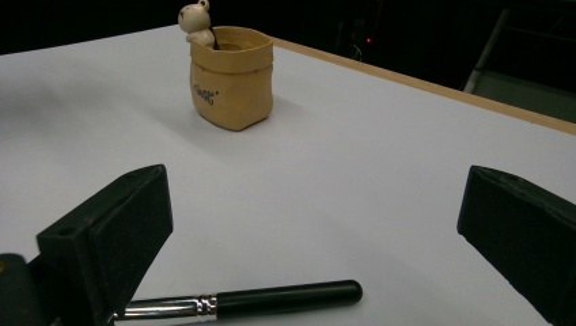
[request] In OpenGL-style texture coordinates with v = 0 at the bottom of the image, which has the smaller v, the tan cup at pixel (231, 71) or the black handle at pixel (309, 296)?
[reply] the black handle
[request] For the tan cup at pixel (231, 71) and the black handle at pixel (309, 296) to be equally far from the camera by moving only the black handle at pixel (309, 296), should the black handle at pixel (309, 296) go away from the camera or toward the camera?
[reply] away from the camera
